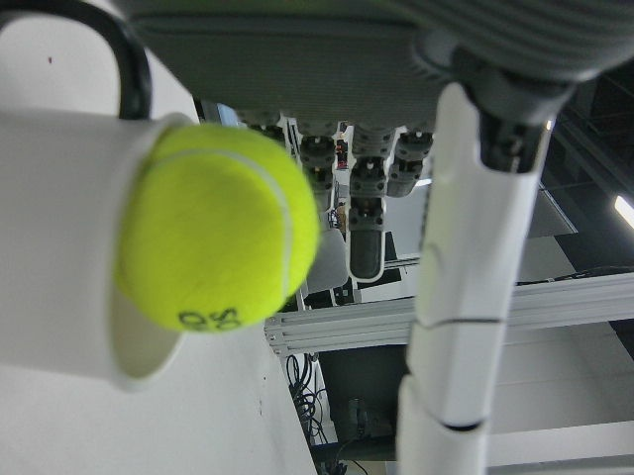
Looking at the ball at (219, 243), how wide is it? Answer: 0.057 m
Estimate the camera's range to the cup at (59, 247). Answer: 0.123 m
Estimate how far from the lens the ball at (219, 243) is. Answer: 0.124 m
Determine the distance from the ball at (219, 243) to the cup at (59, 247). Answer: 0.043 m
